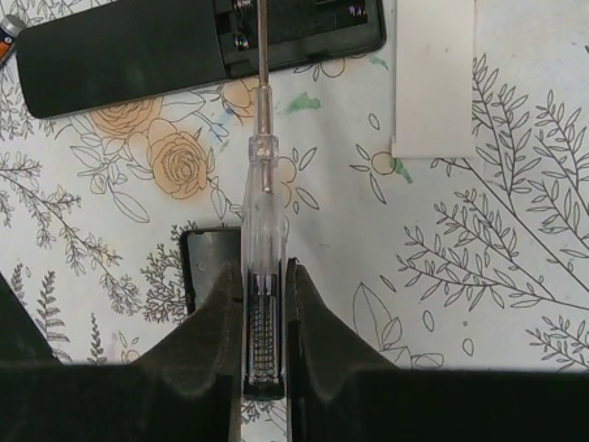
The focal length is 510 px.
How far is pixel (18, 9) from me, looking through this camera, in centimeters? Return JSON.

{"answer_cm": 21.9}

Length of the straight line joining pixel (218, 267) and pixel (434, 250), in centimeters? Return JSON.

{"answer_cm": 8.0}

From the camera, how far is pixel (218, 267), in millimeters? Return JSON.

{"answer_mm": 197}

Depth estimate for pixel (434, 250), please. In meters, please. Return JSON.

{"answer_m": 0.177}

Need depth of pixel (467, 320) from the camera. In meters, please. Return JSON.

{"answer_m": 0.177}

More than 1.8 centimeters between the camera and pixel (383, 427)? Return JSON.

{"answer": true}

